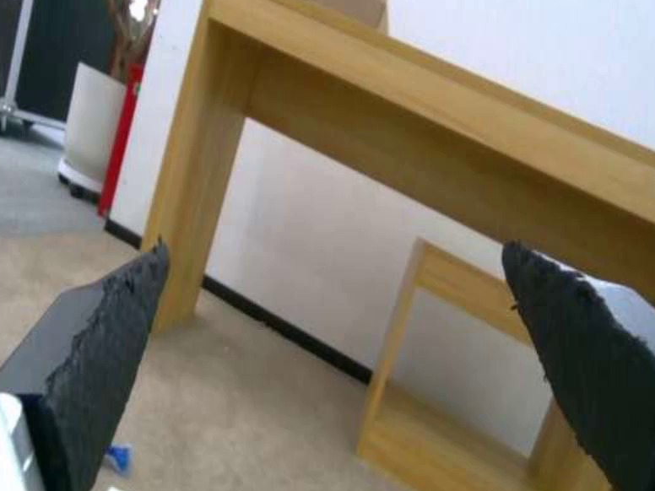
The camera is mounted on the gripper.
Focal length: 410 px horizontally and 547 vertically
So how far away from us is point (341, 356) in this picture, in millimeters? 1607 millimeters
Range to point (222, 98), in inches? 46.5 inches
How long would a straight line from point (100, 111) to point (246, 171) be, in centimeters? 85.7 centimeters
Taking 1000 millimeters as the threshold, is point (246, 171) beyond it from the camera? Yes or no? yes
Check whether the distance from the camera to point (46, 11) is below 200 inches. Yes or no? yes
